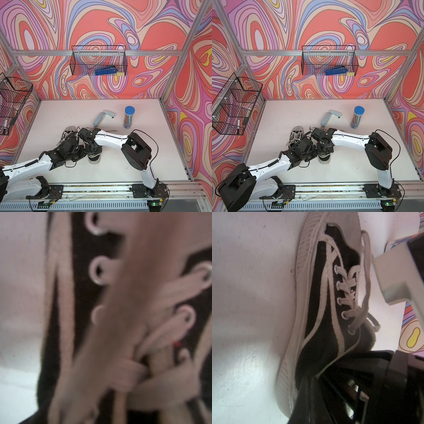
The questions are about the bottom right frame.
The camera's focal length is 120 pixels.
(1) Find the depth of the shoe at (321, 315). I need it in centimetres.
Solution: 11.4 cm.
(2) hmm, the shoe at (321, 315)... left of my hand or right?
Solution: Right.
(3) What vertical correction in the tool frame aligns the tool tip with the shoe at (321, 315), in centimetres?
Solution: 3.8 cm up.
